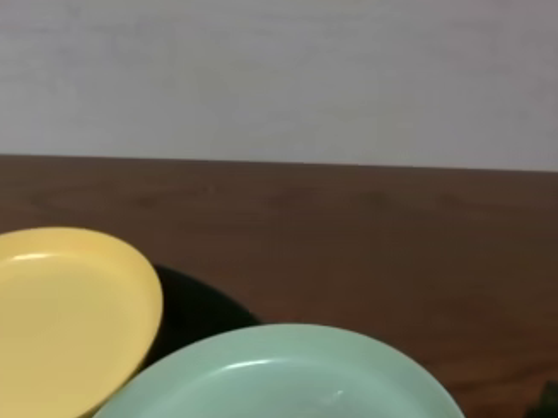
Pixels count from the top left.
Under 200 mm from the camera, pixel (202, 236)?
no
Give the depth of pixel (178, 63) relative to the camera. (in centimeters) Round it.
approximately 56 cm
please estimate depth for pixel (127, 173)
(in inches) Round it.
approximately 23 in
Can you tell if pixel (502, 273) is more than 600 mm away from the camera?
no
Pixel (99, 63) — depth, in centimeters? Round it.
approximately 56 cm
